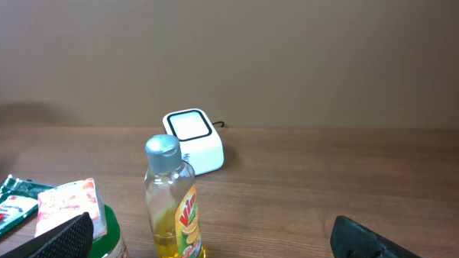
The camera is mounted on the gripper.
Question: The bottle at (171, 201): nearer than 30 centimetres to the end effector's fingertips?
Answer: Yes.

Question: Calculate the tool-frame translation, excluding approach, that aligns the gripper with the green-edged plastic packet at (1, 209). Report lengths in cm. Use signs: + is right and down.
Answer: -33.2, 19.2

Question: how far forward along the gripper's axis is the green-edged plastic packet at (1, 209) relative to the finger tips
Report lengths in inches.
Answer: 9.0

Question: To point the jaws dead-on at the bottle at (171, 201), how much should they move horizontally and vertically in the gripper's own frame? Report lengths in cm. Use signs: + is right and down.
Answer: -3.8, 7.8

